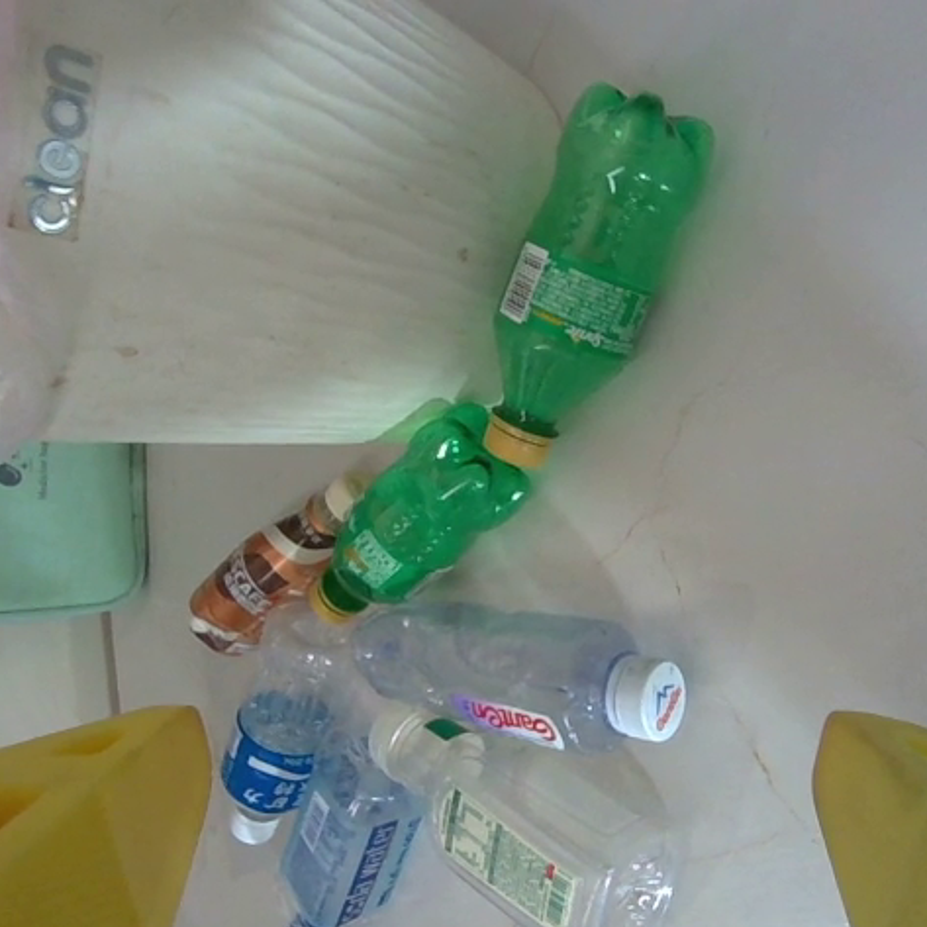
### Distance from the end of the fingers to the orange-brown bottle, please. Report lengths in millimeters. Format: JSON
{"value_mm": 407}

### Horizontally speaking, is the green-and-white printed label located at (477,841) right of the tool tip? Format: JSON
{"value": false}

### Determine if the end effector, advanced 80 millimetres along its pointing direction, would still be short of the green-and-white printed label located at (477,841). Format: JSON
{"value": true}

### What up/down adjustment of the end effector, in its own frame, centers it on the green-and-white printed label located at (477,841) in millimeters? Format: JSON Count up as positive.
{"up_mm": -213}

